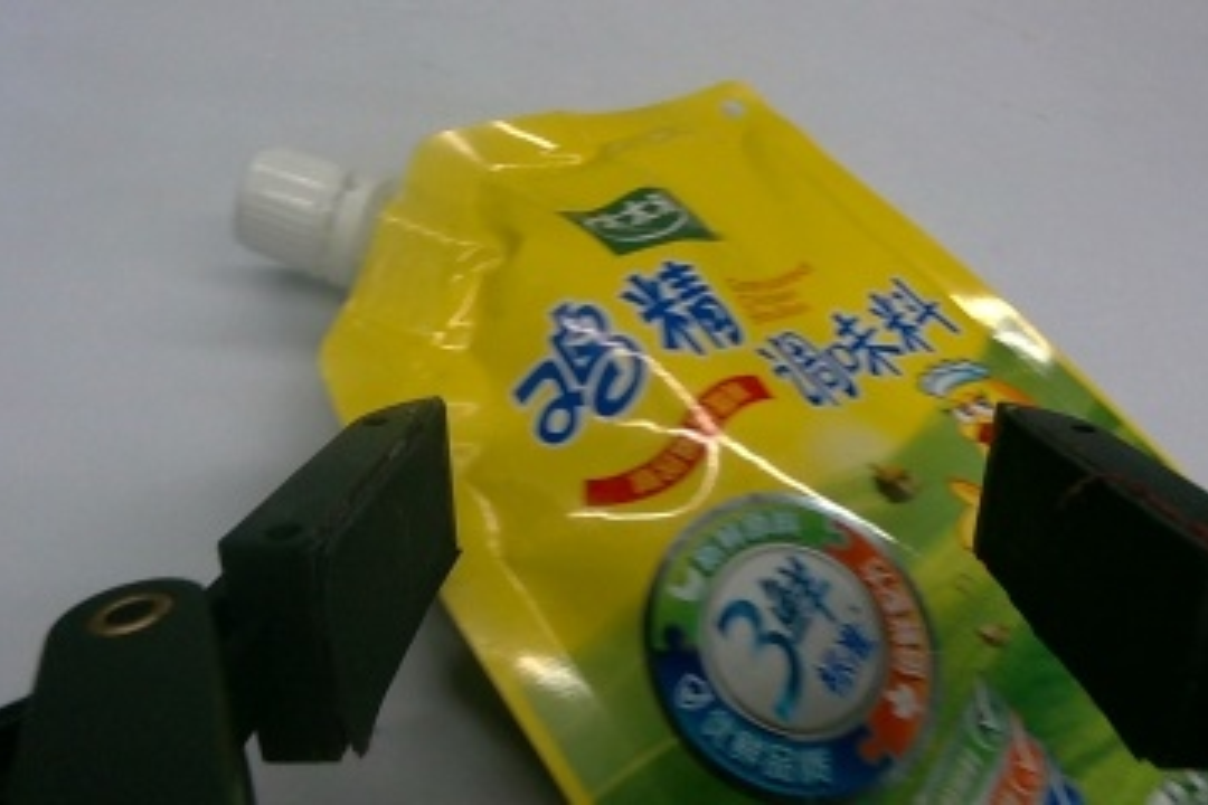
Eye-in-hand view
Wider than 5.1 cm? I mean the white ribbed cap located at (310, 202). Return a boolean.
False
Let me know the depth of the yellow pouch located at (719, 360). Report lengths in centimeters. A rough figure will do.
13 cm
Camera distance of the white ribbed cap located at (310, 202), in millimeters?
127 mm
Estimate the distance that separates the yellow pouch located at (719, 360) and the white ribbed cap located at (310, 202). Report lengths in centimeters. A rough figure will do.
8 cm
